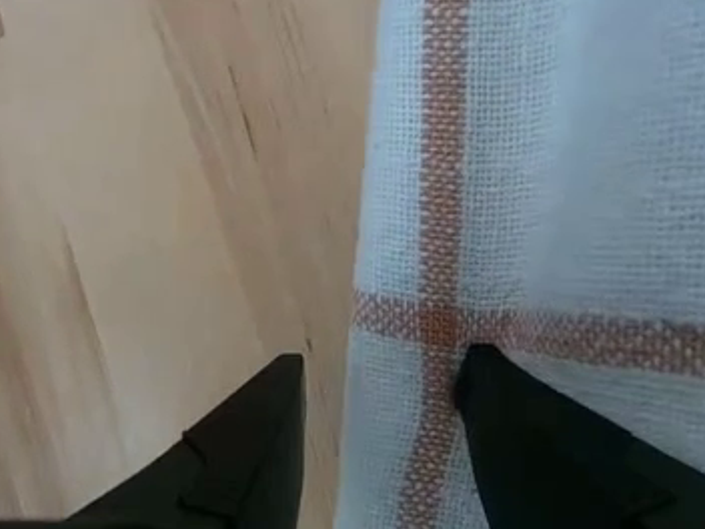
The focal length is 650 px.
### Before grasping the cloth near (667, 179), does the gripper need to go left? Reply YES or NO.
NO

